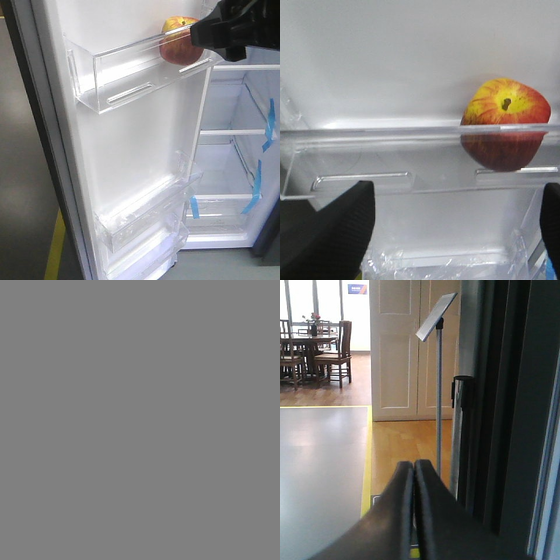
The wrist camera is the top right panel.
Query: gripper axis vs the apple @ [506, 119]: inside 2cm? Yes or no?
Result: no
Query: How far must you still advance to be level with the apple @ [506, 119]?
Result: 3.5in
